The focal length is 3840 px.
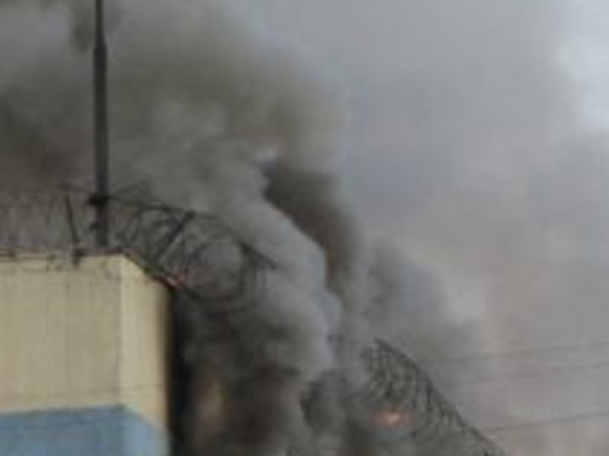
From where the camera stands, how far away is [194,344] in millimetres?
40581

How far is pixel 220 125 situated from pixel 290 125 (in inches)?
48.8

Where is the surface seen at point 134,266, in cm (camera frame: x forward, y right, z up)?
(3937, -175, -40)

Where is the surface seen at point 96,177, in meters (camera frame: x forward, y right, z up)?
(41.02, -2.22, 0.54)

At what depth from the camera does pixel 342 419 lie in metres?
44.3

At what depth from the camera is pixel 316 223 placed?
1802 inches

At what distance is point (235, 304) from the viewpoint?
41.1 meters

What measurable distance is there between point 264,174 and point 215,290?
440 cm

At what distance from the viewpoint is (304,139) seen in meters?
45.3

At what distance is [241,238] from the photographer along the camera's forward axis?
139ft

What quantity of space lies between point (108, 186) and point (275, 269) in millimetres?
2073

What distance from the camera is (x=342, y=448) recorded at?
4494 centimetres

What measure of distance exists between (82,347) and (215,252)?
10.2ft

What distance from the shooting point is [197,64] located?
145 feet

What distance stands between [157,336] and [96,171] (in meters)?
2.23

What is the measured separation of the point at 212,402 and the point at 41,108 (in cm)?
449

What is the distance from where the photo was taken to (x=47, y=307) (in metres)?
38.9

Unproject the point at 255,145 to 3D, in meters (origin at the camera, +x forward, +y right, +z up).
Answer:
(44.53, -0.57, 0.95)
